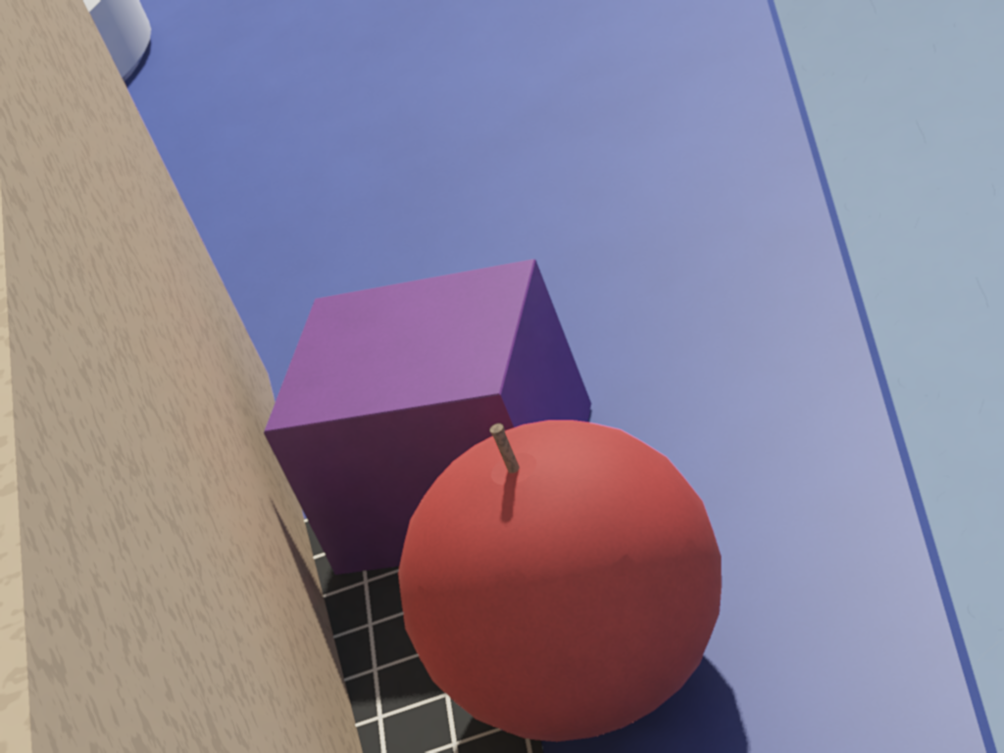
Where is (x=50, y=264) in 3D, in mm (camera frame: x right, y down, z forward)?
(-68, -17, 319)

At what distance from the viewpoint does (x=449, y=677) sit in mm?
401

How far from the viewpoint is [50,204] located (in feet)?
1.12

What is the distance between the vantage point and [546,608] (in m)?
0.39

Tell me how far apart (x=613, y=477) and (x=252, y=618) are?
0.240 feet

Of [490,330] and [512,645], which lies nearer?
[512,645]

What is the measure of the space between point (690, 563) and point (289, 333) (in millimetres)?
212

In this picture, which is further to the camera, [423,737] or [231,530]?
[423,737]

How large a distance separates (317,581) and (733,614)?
0.10m

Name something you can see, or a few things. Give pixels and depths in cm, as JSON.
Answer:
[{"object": "block", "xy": [413, 397], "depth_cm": 45.6}]

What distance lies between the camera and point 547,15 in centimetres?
68.4

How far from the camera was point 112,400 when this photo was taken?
323 mm

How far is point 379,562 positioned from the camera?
0.48m

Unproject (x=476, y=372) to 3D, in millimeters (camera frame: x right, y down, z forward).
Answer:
(-6, -1, 456)

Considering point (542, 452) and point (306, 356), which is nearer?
point (542, 452)

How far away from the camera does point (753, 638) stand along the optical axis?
0.43 metres

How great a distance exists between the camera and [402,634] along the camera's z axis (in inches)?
18.32

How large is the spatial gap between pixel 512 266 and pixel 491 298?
12mm
